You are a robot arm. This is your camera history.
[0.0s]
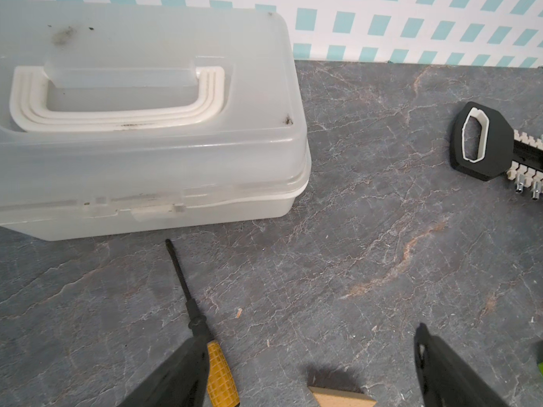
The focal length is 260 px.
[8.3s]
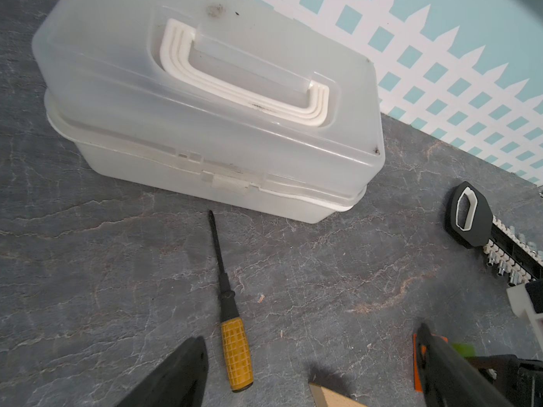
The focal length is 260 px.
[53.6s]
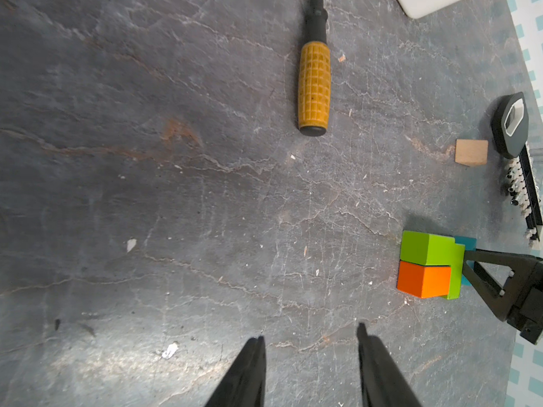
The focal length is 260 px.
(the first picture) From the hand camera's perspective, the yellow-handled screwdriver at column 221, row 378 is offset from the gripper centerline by 130 mm down.
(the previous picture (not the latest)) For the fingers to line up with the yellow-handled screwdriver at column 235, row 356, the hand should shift 63 mm left.
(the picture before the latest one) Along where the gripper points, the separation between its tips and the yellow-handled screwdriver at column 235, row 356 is 85 mm.
